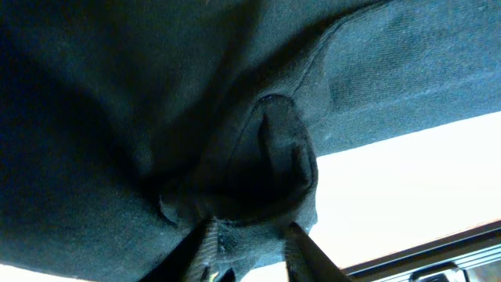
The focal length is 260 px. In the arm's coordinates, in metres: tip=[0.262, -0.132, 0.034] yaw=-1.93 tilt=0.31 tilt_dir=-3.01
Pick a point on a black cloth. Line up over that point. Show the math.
Black cloth: at (139, 79)
Where the gripper would land: (241, 181)
Gap right in the picture ≈ -0.035 m
Gap up in the picture ≈ 0.044 m
Picture right, in the arm's axes = (cos(yaw), sin(yaw)) = (cos(-1.93), sin(-1.93)) = (-0.352, -0.936)
Picture up, in the arm's axes = (-sin(yaw), cos(yaw)) = (0.936, -0.352)
Move = gap right × picture right + gap up × picture up = -0.035 × (-0.352, -0.936) + 0.044 × (0.936, -0.352) = (0.054, 0.017) m
Goal = tip + move = (0.262, -0.132) + (0.054, 0.017) = (0.316, -0.115) m
Distance to move = √(0.054² + 0.017²) = 0.057 m
Lined up already (within 0.02 m)? 0.057 ≥ 0.02, so no
